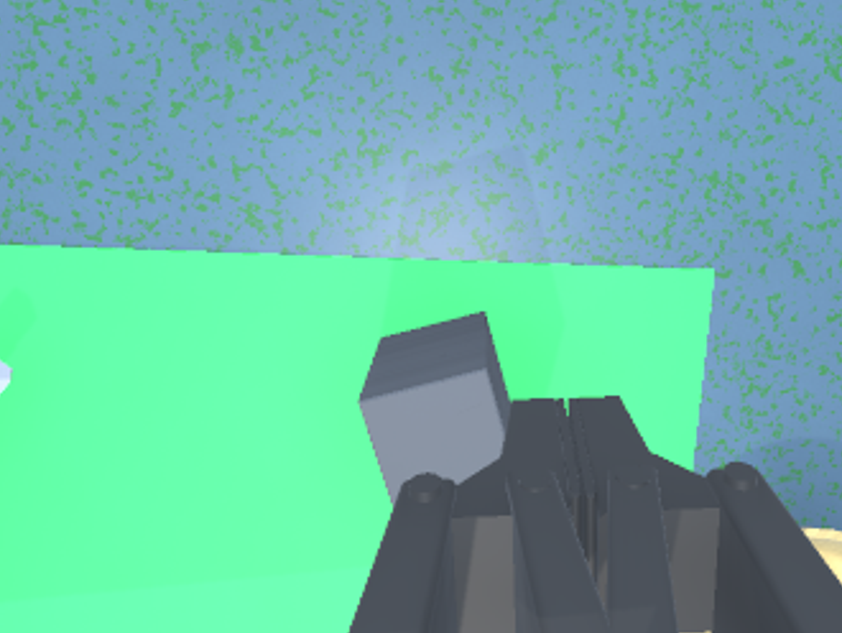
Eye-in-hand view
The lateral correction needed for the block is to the left.
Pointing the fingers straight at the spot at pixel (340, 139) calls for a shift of 55 mm left and 42 mm up.
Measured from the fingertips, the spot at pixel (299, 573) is 138 mm away.
